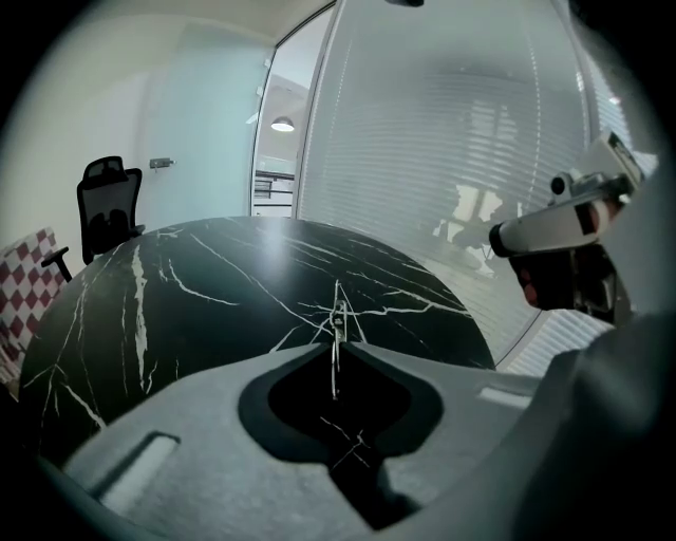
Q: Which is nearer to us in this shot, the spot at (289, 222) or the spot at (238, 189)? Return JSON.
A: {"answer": "spot at (289, 222)"}
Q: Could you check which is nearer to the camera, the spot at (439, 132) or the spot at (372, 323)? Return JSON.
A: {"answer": "spot at (372, 323)"}
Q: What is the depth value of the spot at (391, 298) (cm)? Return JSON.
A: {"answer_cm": 24.0}
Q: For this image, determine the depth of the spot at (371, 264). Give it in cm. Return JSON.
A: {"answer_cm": 34.3}
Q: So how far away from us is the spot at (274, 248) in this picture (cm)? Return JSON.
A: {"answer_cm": 33.6}
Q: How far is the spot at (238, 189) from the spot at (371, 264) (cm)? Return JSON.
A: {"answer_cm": 163.0}
